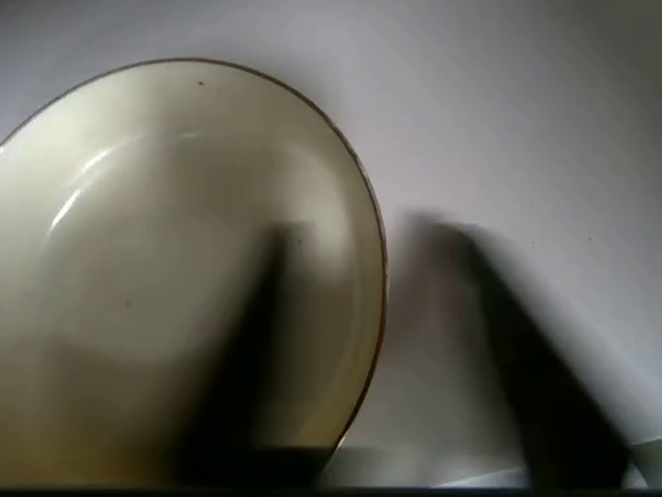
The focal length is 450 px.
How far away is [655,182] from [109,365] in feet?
0.648

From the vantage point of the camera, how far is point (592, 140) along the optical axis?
0.524 ft

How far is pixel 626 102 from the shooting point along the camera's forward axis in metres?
0.160

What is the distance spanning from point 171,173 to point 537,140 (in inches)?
5.19

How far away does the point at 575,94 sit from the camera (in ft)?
0.536

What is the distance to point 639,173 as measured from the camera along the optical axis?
15.5cm

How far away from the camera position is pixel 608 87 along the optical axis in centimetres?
16.2

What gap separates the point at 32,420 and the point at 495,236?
165 millimetres

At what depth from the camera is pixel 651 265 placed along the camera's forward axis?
0.490 ft

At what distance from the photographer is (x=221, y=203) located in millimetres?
156

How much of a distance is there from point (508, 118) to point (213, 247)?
0.384ft

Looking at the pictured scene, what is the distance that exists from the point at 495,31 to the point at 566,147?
0.176 ft

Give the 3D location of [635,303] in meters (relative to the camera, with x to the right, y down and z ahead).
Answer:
(0.102, 0.018, 0.148)

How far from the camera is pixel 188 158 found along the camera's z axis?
6.27 inches

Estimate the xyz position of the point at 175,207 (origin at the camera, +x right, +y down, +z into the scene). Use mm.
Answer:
(-54, -14, 159)

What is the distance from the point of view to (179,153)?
160 millimetres

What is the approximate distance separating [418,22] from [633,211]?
0.107 m

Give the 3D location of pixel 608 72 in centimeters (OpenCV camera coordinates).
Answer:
(10.2, -6.5, 16.3)
